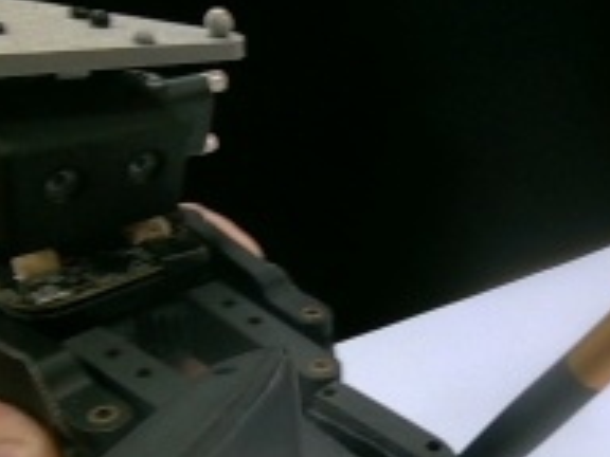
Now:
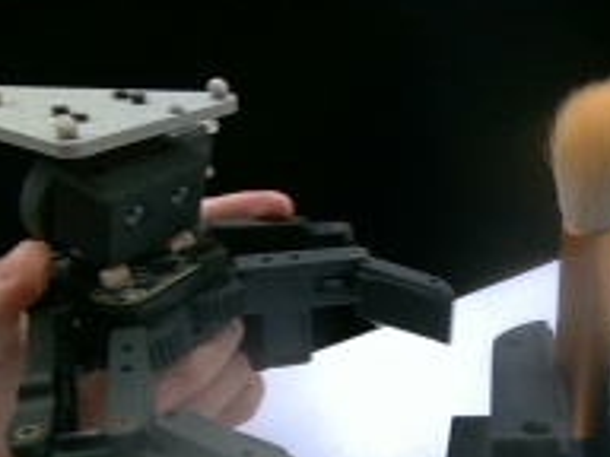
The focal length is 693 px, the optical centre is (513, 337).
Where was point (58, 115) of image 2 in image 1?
moved
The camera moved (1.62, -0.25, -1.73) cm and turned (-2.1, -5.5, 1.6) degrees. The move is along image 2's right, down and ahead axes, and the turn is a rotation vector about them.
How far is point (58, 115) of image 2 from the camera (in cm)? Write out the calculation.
In image 1: it moved, so can't triangulate
Estimated depth: about 20.2 cm
